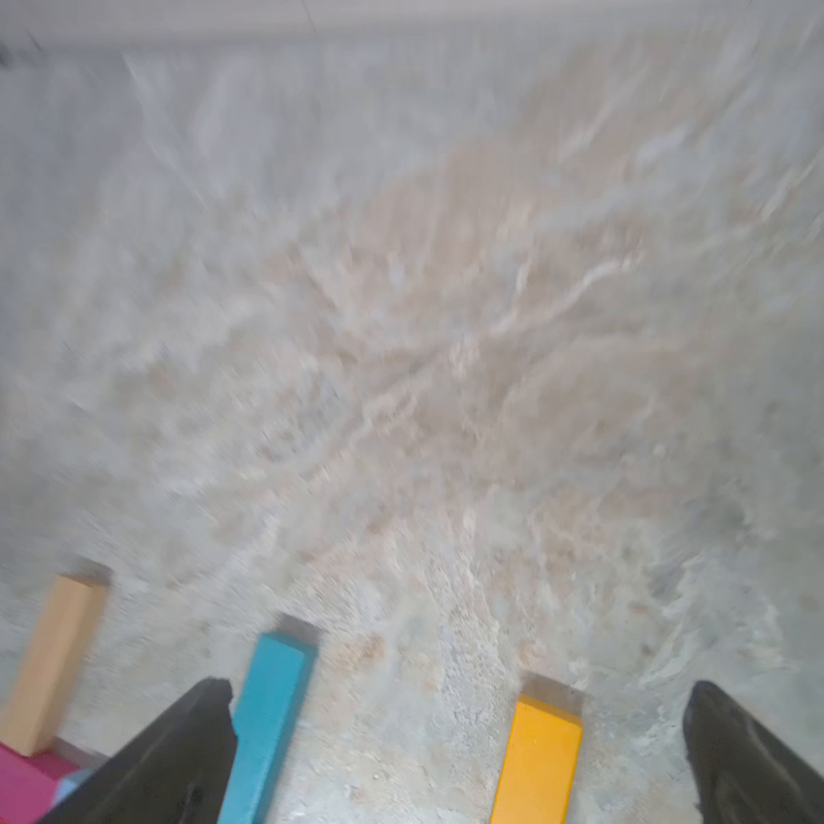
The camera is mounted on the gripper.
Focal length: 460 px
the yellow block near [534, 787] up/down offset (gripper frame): 12.6 cm down.
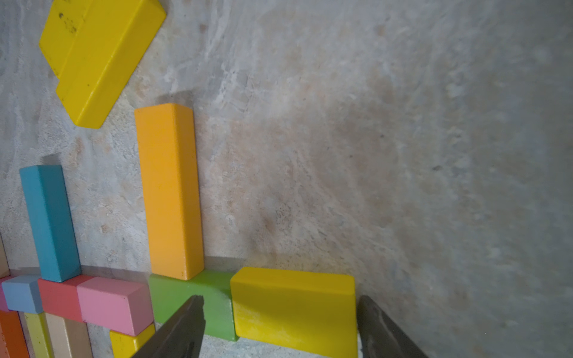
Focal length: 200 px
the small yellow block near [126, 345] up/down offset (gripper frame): 6.8 cm down.
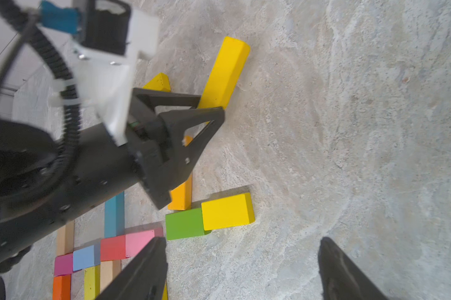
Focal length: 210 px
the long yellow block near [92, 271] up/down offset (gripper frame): 24.9 cm down.
